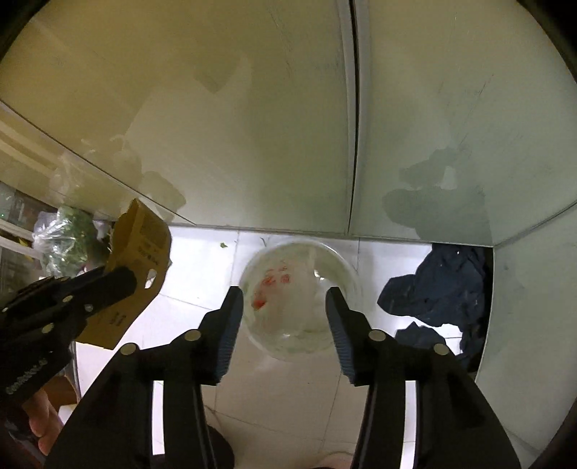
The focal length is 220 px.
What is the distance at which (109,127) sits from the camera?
0.406ft

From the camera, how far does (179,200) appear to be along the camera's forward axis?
301 millimetres

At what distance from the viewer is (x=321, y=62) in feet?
0.244

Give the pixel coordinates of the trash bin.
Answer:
[301, 299]

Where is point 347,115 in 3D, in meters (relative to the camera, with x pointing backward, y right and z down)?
(-0.107, 0.036, -0.069)

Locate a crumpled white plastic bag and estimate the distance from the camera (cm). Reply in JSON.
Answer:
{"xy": [285, 289], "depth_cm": 38.6}

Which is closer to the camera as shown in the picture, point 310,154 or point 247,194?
point 310,154

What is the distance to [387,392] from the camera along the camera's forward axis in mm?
42

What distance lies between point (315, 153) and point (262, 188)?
88 mm

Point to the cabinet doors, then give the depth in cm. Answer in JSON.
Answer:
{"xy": [252, 126], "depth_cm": 12.9}

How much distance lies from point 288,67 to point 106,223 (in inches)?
30.10

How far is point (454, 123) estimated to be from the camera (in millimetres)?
84

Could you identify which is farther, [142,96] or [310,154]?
[310,154]

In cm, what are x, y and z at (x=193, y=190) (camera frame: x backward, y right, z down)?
(-25.5, -11.1, -6.0)

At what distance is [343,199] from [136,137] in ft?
0.678

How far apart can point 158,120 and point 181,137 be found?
2.5 cm

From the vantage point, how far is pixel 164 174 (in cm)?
21.5

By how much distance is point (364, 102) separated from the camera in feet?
0.307

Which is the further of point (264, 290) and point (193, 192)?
point (264, 290)

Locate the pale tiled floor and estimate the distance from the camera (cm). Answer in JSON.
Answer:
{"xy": [187, 289], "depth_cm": 52.5}

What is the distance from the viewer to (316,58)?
7.3 cm
